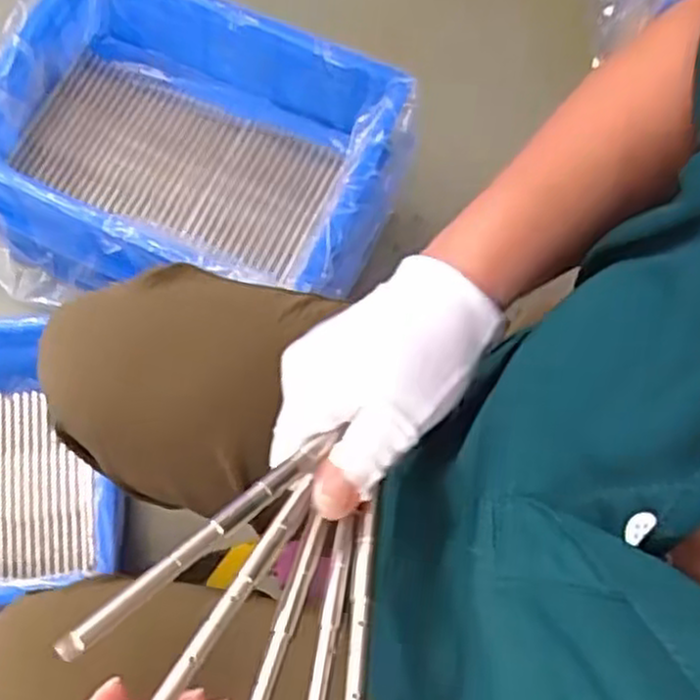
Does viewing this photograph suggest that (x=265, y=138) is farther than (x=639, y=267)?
Yes

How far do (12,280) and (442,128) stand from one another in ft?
2.246

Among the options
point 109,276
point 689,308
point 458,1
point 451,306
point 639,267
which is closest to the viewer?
point 689,308

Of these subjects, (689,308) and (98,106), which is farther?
(98,106)

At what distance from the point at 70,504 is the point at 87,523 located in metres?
0.036

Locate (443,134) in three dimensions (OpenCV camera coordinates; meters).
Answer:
(0.133, -0.315, 1.196)

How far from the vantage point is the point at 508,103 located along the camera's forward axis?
1275 mm

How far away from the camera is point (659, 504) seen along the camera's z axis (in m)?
0.214

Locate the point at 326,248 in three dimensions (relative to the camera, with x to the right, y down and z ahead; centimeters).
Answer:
(-2.6, -9.7, 75.7)

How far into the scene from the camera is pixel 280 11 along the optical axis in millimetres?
1256

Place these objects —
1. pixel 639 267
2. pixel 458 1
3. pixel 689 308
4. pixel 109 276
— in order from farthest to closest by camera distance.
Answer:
pixel 458 1
pixel 109 276
pixel 639 267
pixel 689 308

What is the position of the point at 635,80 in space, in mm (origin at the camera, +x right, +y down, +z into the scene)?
(125, -118, 374)

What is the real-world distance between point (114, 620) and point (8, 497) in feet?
1.982

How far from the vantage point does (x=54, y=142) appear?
0.820 metres

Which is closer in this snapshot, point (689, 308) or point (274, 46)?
point (689, 308)

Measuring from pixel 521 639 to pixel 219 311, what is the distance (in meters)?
0.278

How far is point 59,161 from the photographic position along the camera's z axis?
0.819 m

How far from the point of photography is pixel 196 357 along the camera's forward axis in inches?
17.26

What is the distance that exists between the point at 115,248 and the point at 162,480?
37.8 centimetres

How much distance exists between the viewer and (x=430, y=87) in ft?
4.032

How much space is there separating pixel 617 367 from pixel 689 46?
0.640 ft

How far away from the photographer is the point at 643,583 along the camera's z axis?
7.64 inches

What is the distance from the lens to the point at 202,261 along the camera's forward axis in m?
0.753
